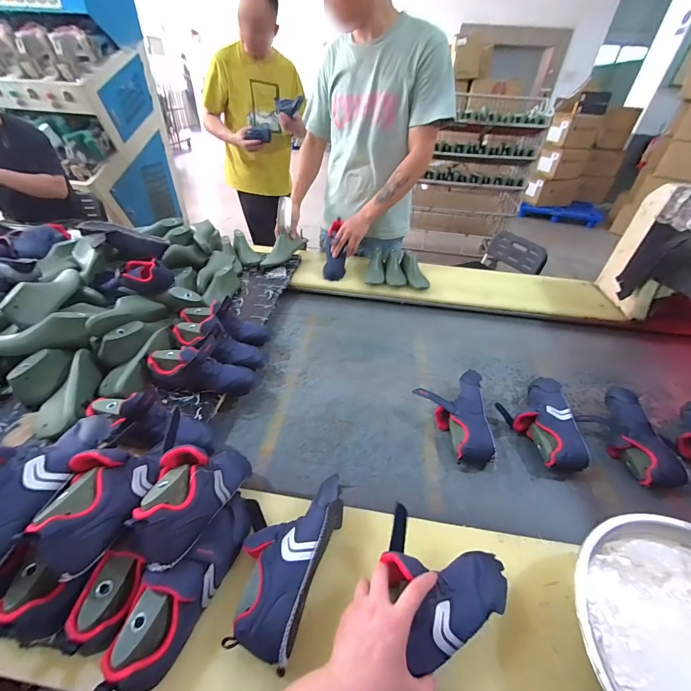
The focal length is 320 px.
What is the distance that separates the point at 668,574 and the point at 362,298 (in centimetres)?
98.1

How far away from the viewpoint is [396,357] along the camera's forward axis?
0.965 metres

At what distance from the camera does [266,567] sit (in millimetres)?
434

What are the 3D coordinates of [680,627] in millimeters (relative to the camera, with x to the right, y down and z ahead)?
(422, 355, 409)

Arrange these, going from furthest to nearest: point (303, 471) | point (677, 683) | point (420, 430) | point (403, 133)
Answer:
point (403, 133), point (420, 430), point (303, 471), point (677, 683)

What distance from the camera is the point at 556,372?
96.3cm

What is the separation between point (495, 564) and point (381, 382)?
48.3 cm

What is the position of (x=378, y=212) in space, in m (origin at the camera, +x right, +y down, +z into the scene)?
(0.117, -0.478, 1.165)

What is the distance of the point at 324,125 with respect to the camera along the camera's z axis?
4.001 ft

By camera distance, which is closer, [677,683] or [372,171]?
[677,683]

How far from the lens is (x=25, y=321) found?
71.5cm

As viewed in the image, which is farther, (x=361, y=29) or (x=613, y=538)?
(x=361, y=29)

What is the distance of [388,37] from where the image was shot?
97.6cm

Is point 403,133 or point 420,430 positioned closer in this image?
point 420,430

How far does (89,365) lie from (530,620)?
927 millimetres

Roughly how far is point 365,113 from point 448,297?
67.1 cm

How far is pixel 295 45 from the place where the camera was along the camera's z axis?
1726 mm

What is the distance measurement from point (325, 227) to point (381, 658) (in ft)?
4.291

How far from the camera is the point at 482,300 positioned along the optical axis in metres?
1.172

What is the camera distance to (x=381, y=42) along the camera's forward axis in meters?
0.981

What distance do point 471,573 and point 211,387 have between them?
1.958 ft

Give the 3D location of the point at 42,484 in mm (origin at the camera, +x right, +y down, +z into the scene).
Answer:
(-386, 177, 413)

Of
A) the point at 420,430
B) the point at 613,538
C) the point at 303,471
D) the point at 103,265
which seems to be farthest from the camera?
the point at 103,265
